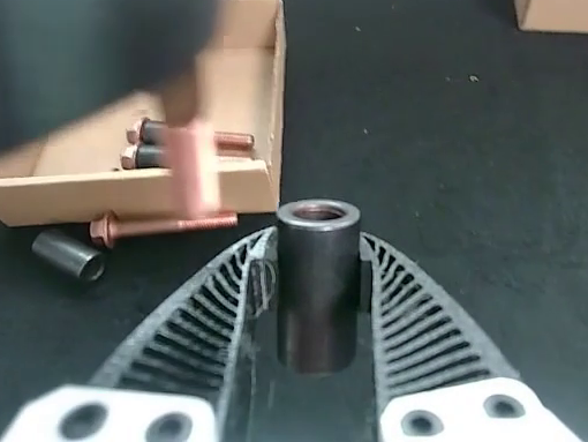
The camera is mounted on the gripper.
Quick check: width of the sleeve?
Something like 20 mm.
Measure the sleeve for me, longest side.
42 mm.
